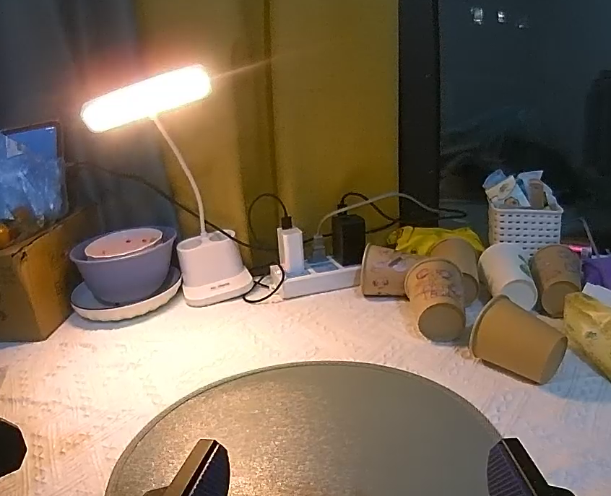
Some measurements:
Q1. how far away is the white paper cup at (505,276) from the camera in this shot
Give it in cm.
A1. 49.7 cm

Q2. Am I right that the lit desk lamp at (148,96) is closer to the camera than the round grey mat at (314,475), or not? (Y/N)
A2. N

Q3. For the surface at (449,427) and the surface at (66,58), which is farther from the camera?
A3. the surface at (66,58)

